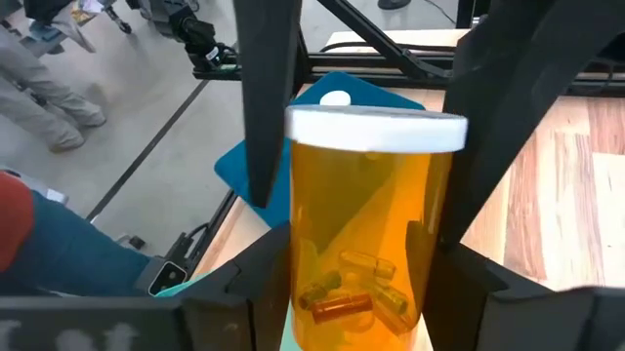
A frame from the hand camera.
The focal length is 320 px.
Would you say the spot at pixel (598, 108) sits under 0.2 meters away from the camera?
nope
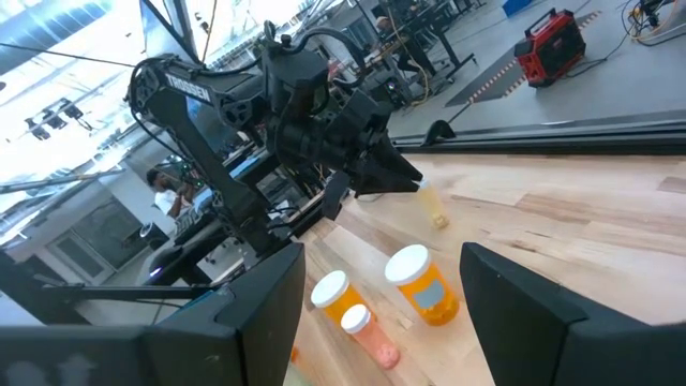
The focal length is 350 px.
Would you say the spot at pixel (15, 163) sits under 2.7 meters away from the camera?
nope
